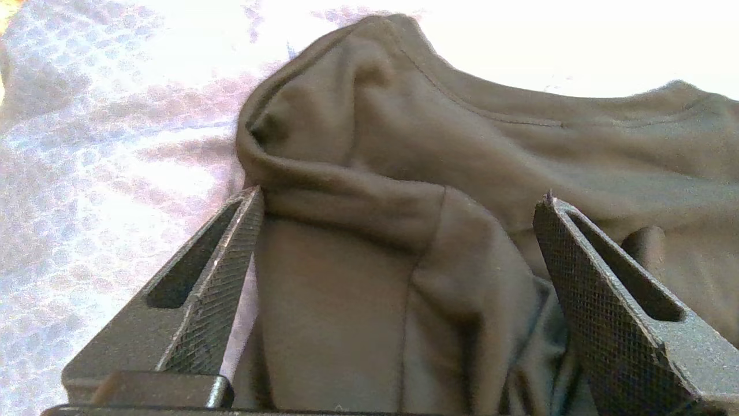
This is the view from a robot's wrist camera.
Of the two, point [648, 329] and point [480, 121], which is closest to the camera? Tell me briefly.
point [648, 329]

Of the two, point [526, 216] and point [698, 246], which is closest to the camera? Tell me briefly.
point [526, 216]

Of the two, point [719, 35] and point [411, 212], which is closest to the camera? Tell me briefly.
point [411, 212]

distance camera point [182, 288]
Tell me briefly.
Estimated at 6.3 centimetres.

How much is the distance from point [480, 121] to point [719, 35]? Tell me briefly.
Roughly 20.0 centimetres.

